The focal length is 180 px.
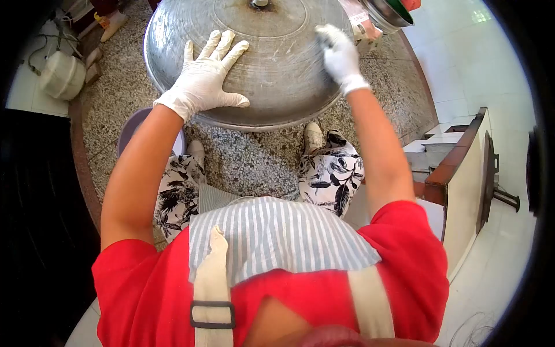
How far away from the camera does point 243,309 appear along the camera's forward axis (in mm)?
121

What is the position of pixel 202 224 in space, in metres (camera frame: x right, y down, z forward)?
(-0.088, 0.068, 0.213)

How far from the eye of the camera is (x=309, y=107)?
33.7 centimetres

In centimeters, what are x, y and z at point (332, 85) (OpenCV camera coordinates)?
(13.0, -18.2, 32.4)

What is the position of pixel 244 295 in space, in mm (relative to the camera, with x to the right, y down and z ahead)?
(-23, 111, 132)

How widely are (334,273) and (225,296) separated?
101 mm

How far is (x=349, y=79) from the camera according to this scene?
0.830 feet

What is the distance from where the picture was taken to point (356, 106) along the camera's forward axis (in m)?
0.269

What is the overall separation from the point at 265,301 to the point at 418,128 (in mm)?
1711

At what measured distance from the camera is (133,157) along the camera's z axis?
0.560ft

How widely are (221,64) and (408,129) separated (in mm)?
1452

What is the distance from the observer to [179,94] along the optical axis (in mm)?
201

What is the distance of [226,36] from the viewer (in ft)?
0.793

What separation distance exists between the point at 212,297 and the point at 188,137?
0.783 meters

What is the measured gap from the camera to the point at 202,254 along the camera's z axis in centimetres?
16.8

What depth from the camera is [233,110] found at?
31.5cm
